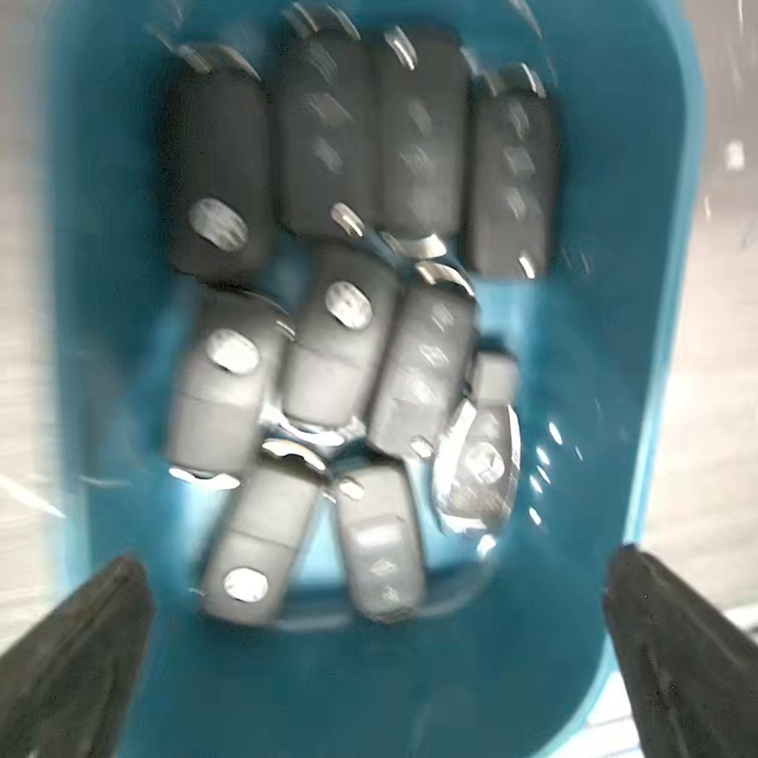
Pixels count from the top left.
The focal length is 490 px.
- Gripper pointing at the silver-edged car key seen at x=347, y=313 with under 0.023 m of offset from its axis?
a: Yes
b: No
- a
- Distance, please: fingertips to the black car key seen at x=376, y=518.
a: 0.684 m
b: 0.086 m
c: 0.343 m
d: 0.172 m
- b
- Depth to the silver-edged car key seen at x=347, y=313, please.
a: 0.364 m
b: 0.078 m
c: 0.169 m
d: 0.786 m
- c
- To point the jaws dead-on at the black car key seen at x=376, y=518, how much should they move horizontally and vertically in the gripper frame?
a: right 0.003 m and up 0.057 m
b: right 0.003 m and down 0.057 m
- b
